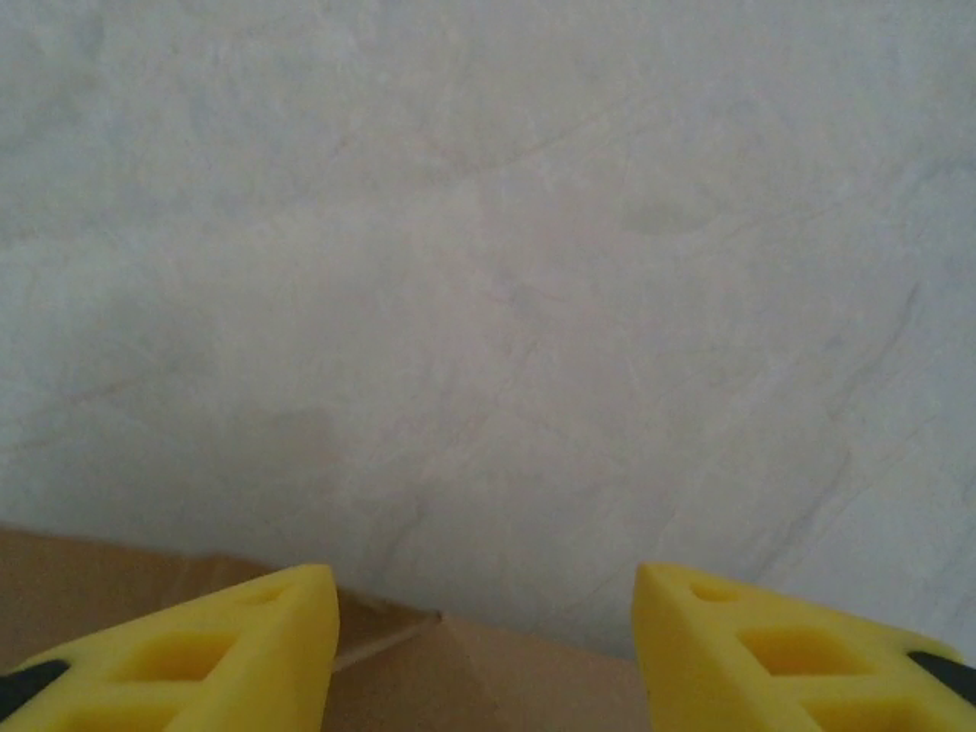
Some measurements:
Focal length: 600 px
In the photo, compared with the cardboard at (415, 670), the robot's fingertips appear higher.
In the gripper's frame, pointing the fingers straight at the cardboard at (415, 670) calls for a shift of 19 mm left and 79 mm down.
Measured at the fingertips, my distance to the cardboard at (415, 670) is 93 mm.
